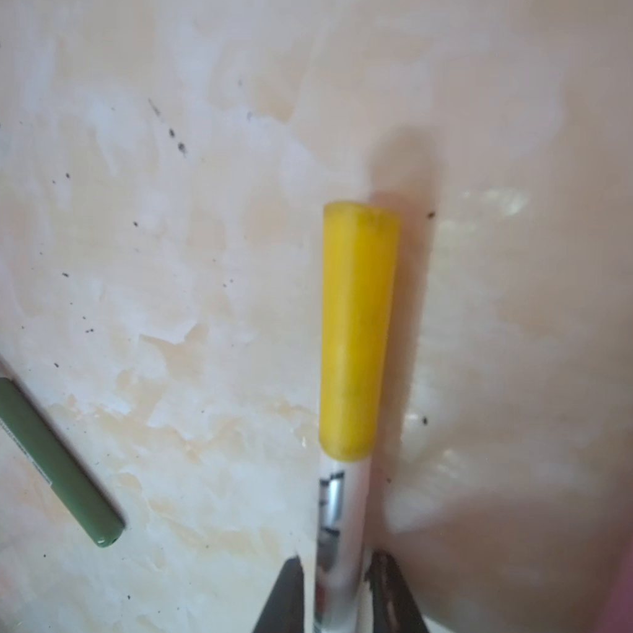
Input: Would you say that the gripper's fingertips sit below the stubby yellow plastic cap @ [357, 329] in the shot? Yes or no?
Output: yes
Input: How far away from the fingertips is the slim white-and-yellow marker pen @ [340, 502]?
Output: 0.026 m
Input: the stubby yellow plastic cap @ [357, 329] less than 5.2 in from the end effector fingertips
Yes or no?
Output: yes
